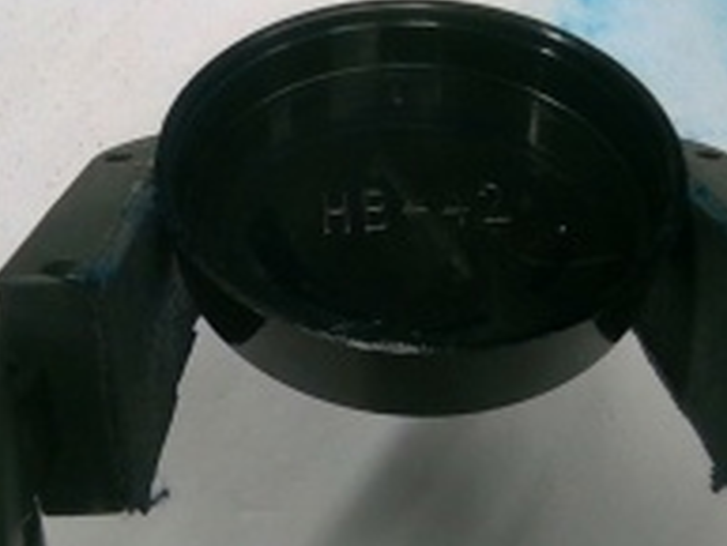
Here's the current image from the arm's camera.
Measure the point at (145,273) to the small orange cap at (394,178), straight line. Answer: Not found
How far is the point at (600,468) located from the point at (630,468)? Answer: 5 millimetres
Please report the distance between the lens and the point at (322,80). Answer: 112 millimetres
